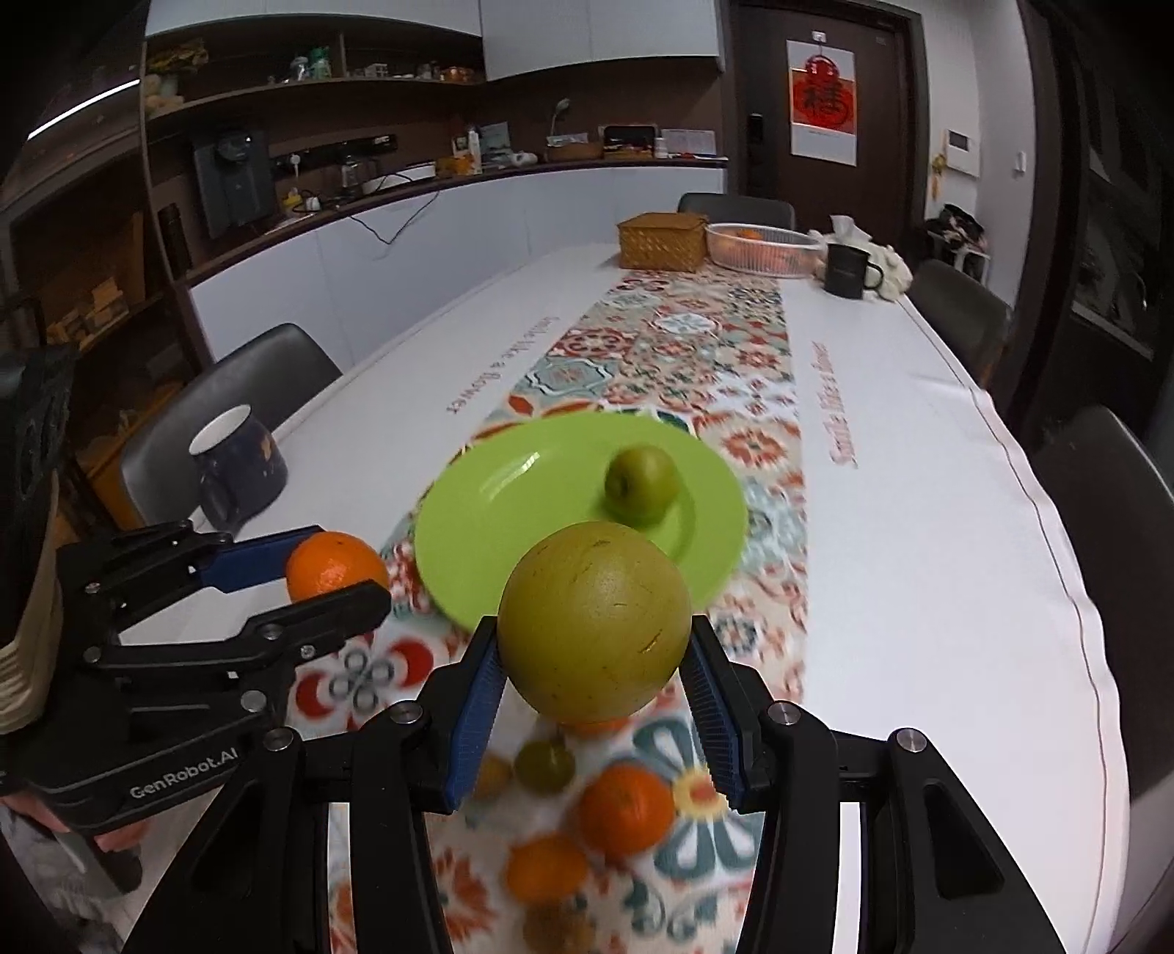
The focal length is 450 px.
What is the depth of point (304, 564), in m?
0.138
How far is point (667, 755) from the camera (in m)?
0.194
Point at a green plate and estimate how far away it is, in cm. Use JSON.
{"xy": [532, 481], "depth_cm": 34.2}
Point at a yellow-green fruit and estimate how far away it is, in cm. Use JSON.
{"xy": [596, 614], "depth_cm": 9.0}
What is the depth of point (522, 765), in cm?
17.7
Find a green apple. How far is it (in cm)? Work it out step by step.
Position in the image: (642, 485)
Endpoints: (642, 445), (642, 525)
Size in the image = 525 - 445 = 80 px
Real size ≈ 5.1 cm
Distance from the camera = focal length · real size / size in the image = 450 · 5.1 / 80 = 28.7 cm
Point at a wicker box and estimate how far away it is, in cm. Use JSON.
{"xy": [654, 240], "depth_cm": 77.7}
